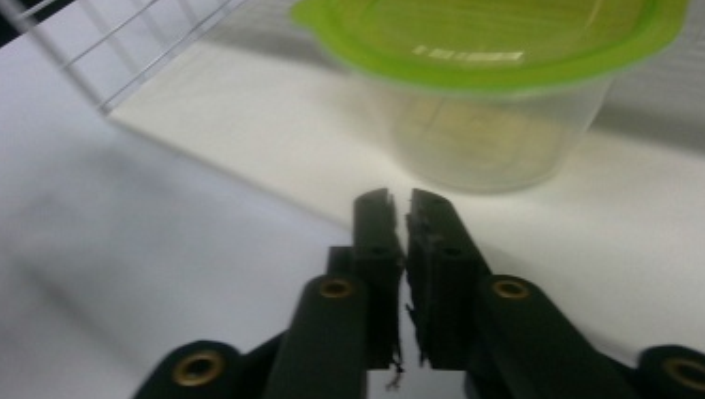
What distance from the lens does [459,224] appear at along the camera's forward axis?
0.296 ft

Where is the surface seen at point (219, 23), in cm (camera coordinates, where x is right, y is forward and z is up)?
(-8.6, 26.6, 11.4)

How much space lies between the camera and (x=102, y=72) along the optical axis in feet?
0.948

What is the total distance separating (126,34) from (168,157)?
158mm

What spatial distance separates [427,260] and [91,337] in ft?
0.491

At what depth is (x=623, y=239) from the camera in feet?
0.419

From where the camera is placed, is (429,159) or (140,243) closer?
(429,159)

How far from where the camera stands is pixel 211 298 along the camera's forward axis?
0.531ft

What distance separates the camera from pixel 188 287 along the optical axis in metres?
0.167

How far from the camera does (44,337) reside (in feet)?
0.543

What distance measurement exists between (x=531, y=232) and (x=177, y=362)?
0.378 feet

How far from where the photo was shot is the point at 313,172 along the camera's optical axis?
0.172 m

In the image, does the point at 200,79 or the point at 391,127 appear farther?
the point at 200,79

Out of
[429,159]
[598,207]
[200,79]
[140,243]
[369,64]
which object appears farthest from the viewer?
[200,79]

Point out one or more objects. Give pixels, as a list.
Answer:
- lid (495,23)

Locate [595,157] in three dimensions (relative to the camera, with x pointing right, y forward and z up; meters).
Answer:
(0.089, 0.148, 0.015)

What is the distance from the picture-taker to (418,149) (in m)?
0.166

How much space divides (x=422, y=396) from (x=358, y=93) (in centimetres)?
13.4
